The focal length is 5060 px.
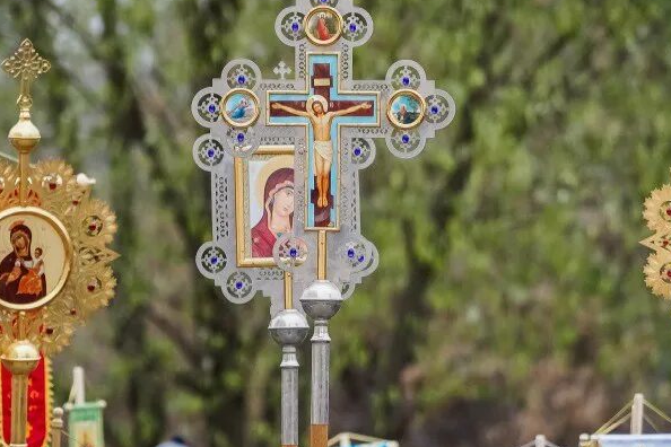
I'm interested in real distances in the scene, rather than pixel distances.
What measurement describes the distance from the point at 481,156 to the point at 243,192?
17.9 m

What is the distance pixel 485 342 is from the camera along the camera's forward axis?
43779mm

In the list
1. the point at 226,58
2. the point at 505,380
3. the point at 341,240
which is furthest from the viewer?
the point at 505,380

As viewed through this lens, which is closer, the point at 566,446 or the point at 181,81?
the point at 181,81

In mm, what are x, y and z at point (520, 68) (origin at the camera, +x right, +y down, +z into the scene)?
(1336, -1124, 36594)

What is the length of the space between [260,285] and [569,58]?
65.6ft

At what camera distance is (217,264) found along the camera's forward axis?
16.8m

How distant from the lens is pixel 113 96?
34.9 m

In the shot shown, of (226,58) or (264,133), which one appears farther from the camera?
(226,58)

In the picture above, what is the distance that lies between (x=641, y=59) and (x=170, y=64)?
3501 millimetres

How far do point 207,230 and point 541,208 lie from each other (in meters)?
3.41

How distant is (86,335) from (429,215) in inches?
474

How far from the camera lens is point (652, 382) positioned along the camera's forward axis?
48995 millimetres

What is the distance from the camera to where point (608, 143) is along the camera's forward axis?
36249 mm

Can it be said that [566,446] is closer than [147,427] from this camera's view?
No

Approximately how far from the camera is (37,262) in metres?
15.8

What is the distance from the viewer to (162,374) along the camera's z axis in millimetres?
36469

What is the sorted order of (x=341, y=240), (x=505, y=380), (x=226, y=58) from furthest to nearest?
(x=505, y=380) > (x=226, y=58) > (x=341, y=240)

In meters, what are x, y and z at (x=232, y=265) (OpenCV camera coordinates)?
(-0.35, 0.14, 16.94)

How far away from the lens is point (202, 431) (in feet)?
163

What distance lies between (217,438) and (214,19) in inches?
123

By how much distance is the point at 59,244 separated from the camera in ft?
51.9

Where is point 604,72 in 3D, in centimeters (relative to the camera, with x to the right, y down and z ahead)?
(196, -109, 3672)
